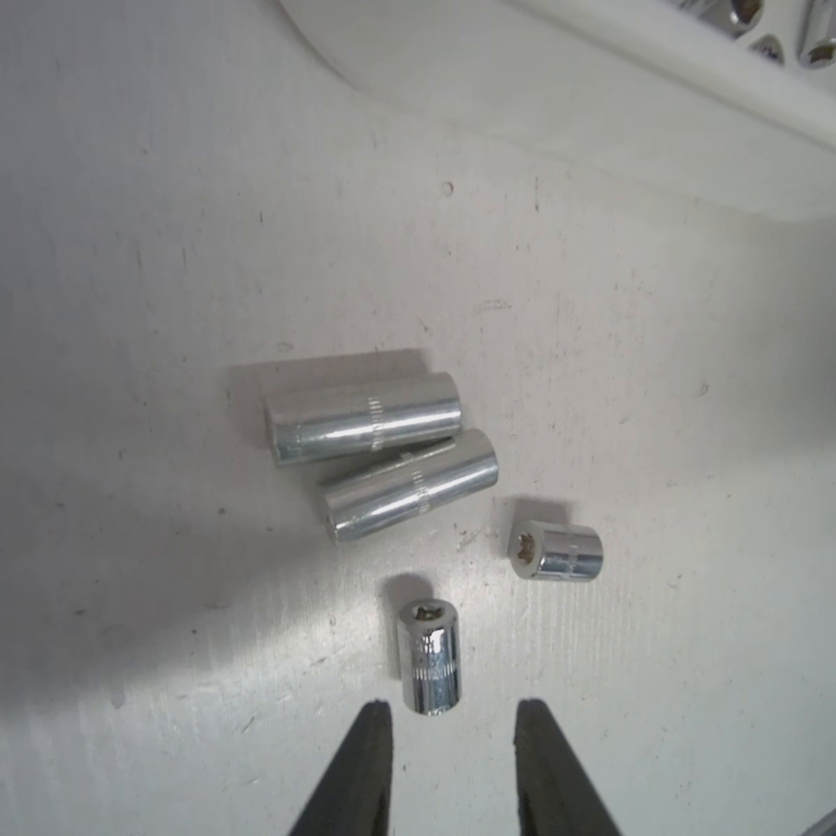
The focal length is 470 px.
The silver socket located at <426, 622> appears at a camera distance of 13 centimeters.
